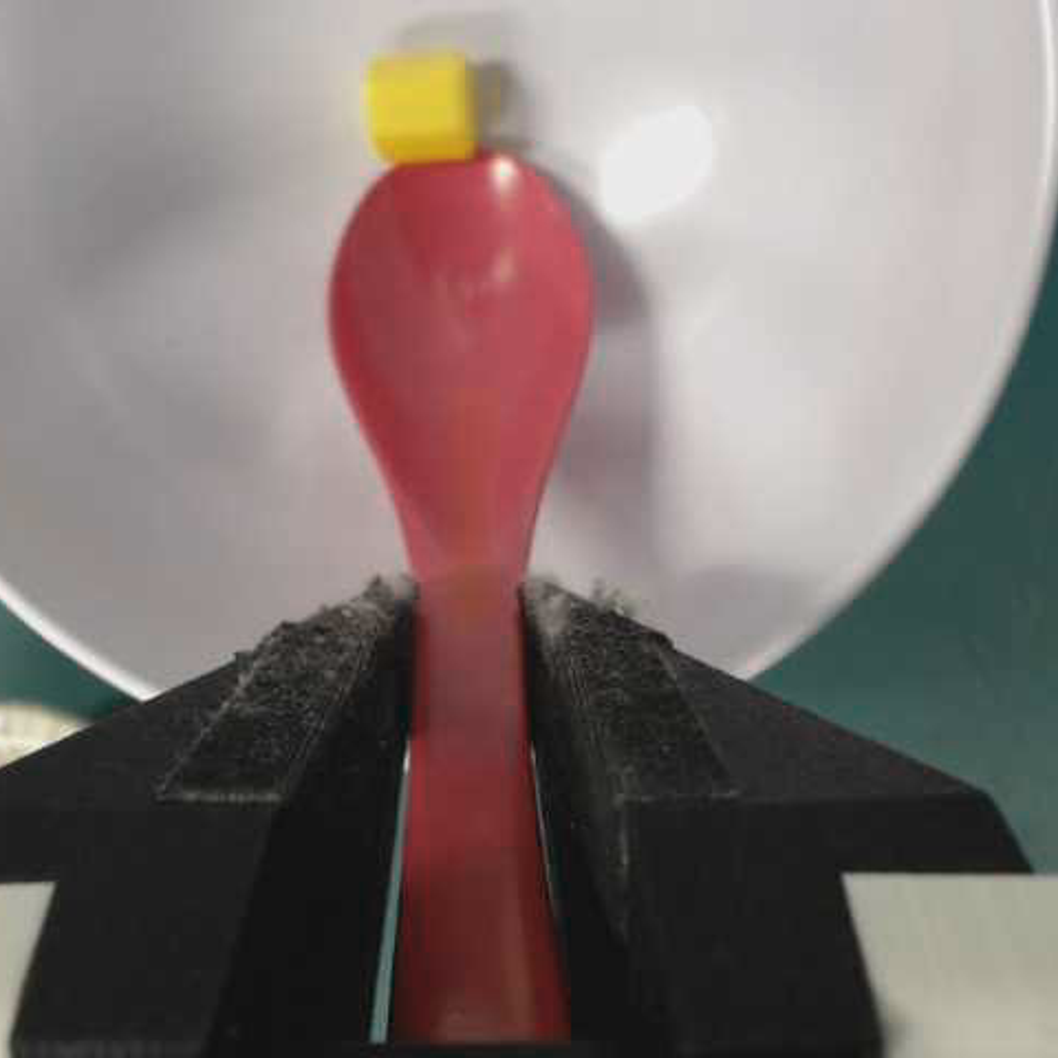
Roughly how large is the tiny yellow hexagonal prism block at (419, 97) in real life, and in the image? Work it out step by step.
True span ~ 1.4 cm
Opposite edges: (417, 56), (424, 162)
Span in the image = sqrt((424 - 417)**2 + (162 - 56)**2) = 106 px
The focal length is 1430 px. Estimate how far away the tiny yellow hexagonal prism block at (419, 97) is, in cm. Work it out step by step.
Depth = focal length * true span / span in the image = 1430 * 1.4 / 106 = 18.9 cm
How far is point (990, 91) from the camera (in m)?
0.163
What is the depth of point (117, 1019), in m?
0.070
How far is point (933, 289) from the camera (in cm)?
17.2
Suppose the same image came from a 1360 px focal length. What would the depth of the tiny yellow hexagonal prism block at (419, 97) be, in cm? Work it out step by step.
Depth = focal length * true span / span in the image = 1360 * 1.4 / 106 = 18.0 cm
